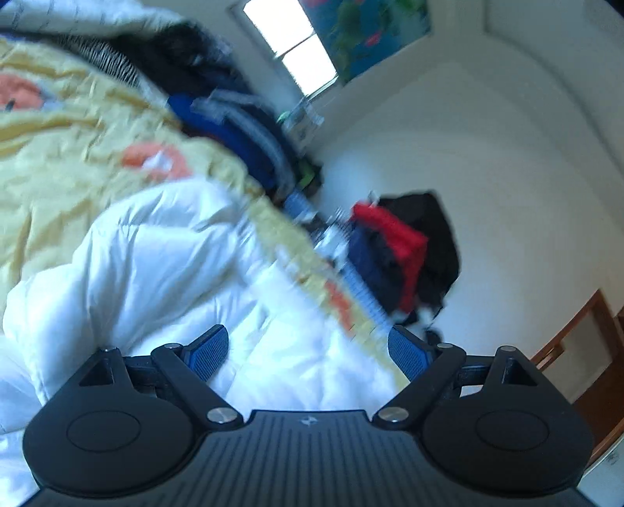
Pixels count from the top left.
Are the camera and pixel (533, 228) separated by more than 4 meters?
[A] Yes [B] No
Answer: B
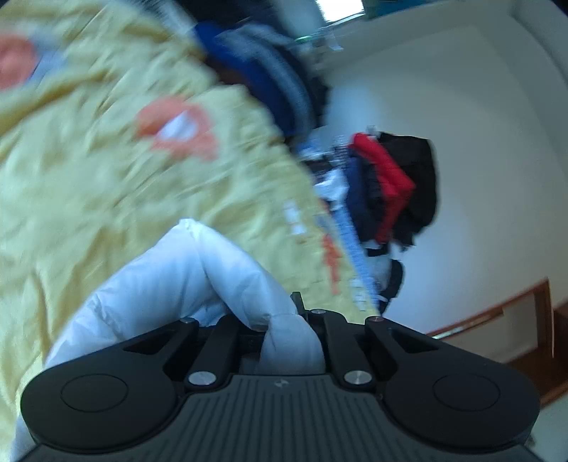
Are the camera and pixel (447, 179) separated by more than 0.81 meters?
[A] Yes [B] No
Answer: A
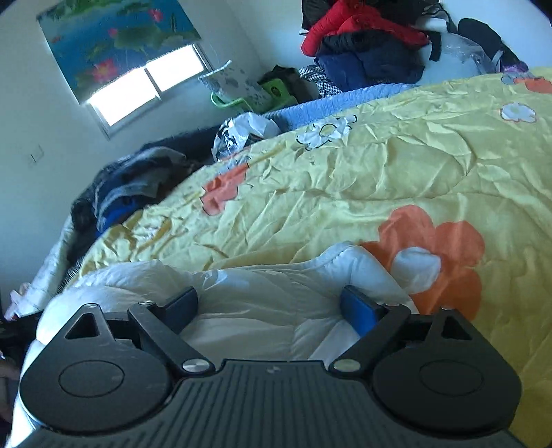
Are the camera and pixel (172, 68) separated by more than 2.7 meters?
[A] Yes [B] No
Answer: B
